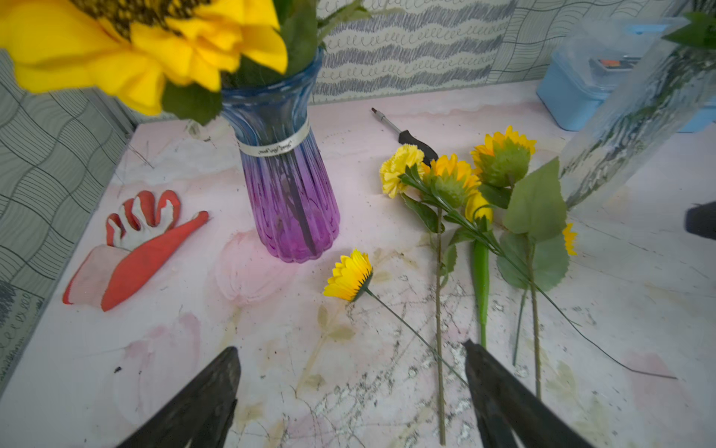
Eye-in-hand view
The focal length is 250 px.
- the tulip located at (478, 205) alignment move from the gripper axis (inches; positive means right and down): +7, +2
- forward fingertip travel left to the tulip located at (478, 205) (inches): 10
